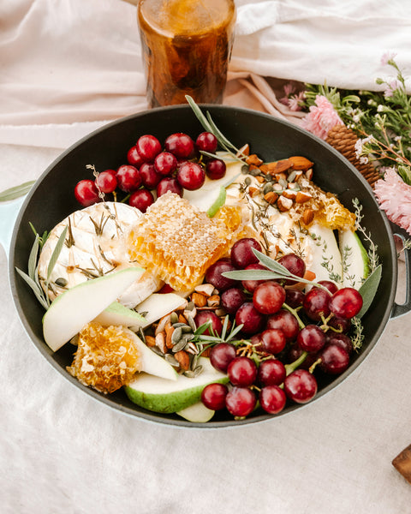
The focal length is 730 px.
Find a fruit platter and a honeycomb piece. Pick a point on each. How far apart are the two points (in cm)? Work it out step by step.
Fruit platter: at (201, 265), depth ≈ 55.4 cm
Honeycomb piece: at (181, 240), depth ≈ 55.4 cm
Difference across the image ≈ 2.5 cm
Depth difference = 55.4 - 55.4 = 0.0 cm
Total distance = √(difference across the image² + depth difference²) = √(2.5² + 0.0²) = 2.5 cm
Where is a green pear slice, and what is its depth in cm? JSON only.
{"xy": [172, 389], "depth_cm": 52.5}
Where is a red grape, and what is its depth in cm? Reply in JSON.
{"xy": [269, 297], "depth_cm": 52.1}
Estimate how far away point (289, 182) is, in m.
0.616
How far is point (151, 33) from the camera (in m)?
0.612
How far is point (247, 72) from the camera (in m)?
0.708
